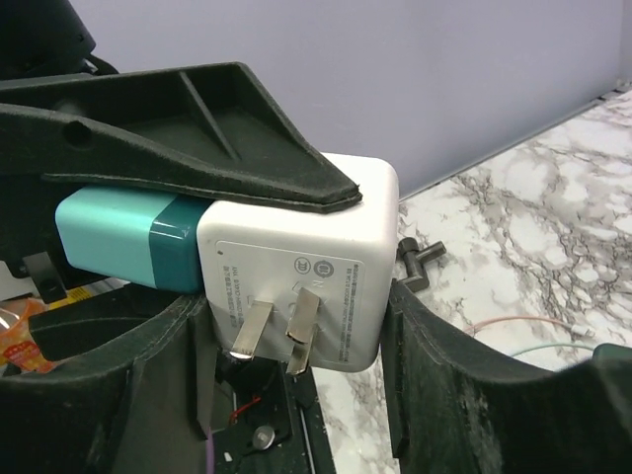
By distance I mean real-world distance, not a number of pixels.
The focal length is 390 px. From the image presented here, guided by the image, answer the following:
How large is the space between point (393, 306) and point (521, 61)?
72.7 centimetres

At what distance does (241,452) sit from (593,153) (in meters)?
0.666

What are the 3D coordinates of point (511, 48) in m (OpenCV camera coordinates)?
(0.327, -0.323, 0.651)

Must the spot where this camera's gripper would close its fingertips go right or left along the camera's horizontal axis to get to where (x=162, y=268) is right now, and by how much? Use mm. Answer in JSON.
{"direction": "left", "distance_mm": 41}

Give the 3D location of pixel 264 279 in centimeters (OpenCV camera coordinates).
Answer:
(-1.5, 1.2, 11.0)

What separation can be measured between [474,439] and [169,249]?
0.303 ft

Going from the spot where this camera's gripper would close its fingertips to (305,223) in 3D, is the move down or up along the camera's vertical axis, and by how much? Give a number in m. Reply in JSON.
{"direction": "up", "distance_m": 0.024}

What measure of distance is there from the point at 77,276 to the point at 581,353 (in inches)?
17.89

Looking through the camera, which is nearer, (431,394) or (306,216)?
(431,394)

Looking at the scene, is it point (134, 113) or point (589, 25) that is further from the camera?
point (589, 25)

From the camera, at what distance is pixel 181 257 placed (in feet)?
0.368

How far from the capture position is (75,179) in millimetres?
119

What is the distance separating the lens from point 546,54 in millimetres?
670

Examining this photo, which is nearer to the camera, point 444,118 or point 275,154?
point 275,154

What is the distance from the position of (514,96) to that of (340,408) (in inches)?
24.31

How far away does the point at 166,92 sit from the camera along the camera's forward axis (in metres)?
0.138

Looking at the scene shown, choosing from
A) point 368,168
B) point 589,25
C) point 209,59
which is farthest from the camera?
point 589,25

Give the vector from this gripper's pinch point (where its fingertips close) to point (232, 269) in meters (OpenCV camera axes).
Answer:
(-0.018, -0.011, -0.039)

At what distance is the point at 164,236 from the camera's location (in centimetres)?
11.0

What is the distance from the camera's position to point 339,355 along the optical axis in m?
0.121

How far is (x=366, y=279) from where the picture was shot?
10.4cm

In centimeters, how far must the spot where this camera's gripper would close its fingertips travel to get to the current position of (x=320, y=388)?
38.7

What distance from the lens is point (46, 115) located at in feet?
0.357

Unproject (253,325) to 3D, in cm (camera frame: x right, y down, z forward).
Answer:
(-1.9, 2.4, 11.0)

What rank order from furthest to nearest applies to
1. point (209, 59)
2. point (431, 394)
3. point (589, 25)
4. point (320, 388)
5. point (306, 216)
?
point (589, 25) → point (209, 59) → point (320, 388) → point (306, 216) → point (431, 394)

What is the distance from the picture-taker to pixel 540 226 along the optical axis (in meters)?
0.536

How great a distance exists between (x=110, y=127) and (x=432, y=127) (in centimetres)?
66.8
